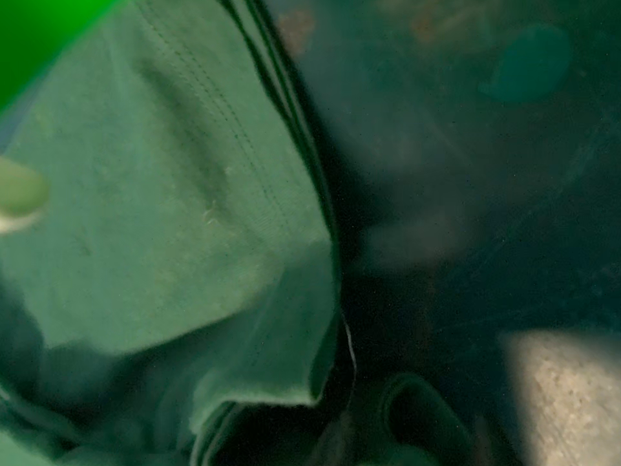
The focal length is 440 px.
what is distance of the surface at (470, 46) to the camera
Options: 0.096 m | 0.150 m | 0.235 m
=> 0.096 m
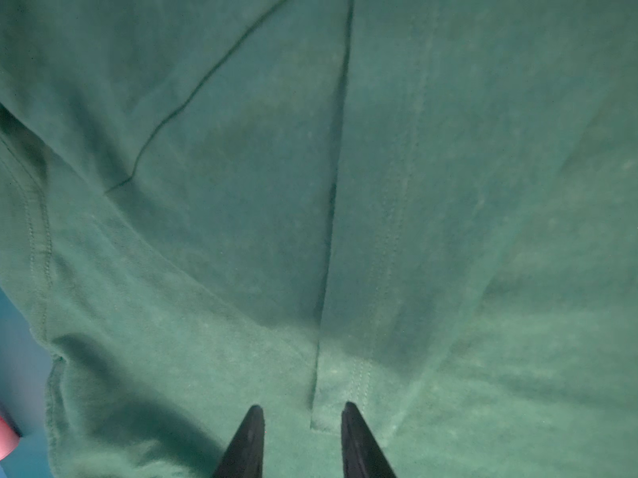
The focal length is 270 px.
what is distance of the surface at (279, 372) to the camera
Options: 0.132 m | 0.237 m
=> 0.132 m
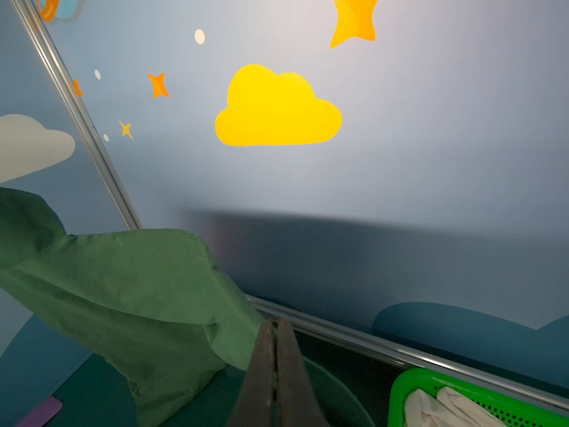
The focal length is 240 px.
what is distance of the surface at (194, 146) to the camera
Options: 0.924 m | 0.527 m
=> 0.527 m
